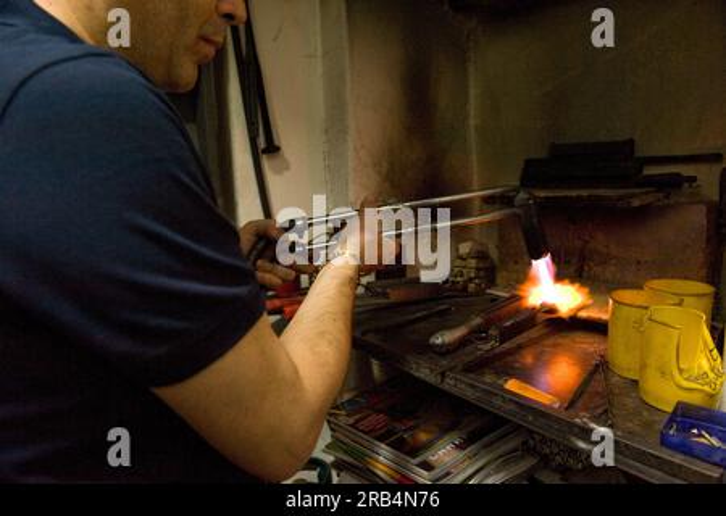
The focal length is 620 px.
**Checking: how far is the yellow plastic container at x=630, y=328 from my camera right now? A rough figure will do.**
Roughly 94 centimeters from the viewpoint.

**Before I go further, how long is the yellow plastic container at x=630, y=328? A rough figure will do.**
It's 13 centimeters long.

